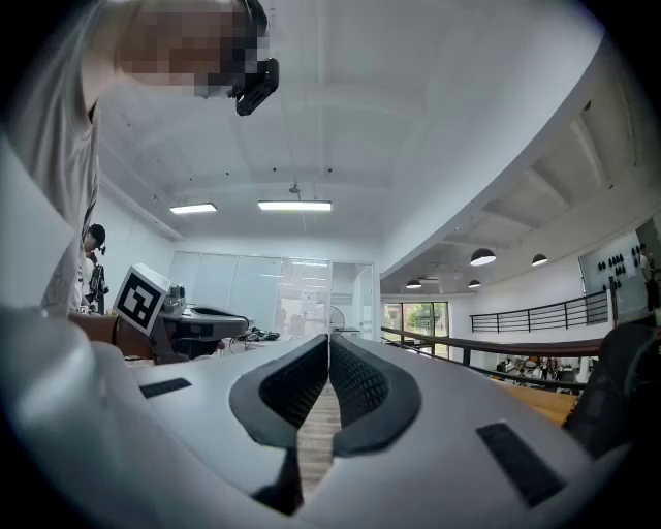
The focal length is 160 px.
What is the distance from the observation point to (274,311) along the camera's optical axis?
111.78 inches

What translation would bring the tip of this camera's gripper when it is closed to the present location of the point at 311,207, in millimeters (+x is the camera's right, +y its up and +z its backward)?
(-303, 877, -2180)

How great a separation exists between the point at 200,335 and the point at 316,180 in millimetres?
3080

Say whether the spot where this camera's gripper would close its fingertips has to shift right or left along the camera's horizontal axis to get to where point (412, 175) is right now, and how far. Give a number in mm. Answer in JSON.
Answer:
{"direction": "right", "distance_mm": 1200}

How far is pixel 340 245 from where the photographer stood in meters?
3.396

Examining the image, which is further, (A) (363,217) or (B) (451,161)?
(A) (363,217)

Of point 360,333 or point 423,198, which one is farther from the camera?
point 360,333

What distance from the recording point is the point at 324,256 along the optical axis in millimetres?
3284

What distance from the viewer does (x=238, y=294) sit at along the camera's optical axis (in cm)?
289.3

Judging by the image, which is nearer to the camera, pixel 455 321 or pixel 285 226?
pixel 285 226

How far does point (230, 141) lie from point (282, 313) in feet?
10.741

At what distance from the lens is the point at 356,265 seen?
3.406 m

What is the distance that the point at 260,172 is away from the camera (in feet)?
8.611

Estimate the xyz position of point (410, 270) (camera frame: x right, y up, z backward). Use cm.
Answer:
(306.4, -35.5, -565.5)

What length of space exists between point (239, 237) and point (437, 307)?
8204 mm

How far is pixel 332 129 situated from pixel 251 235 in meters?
2.727

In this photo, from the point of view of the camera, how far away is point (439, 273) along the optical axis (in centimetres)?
475.3

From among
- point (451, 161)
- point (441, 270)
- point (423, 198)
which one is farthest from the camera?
point (441, 270)

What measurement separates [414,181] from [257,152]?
2.610 meters

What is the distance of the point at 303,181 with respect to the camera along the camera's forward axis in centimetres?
280.3

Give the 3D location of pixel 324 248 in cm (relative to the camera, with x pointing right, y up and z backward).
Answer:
(-15.0, 27.4, -335.3)

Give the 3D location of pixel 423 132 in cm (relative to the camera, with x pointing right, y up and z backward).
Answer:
(122.8, 171.1, -153.4)

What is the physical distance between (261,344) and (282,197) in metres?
2.751

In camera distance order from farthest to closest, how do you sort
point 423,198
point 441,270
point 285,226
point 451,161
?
point 441,270, point 285,226, point 423,198, point 451,161

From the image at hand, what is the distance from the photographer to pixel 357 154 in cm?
228.5

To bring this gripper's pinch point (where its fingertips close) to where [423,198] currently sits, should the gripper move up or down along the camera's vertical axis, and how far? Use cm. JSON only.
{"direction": "up", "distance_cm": 83.8}

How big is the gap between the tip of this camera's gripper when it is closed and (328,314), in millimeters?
2968
